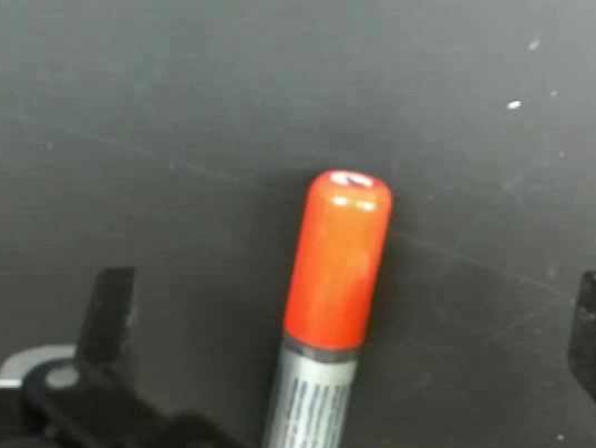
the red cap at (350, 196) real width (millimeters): 18
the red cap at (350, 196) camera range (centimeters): 17.0
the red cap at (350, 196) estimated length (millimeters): 39
